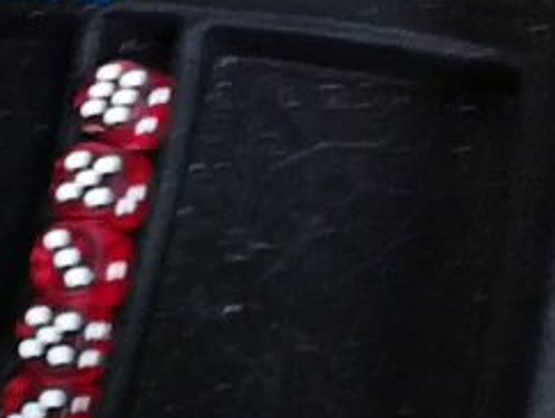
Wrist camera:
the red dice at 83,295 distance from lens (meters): 0.162
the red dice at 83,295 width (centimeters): 2.0
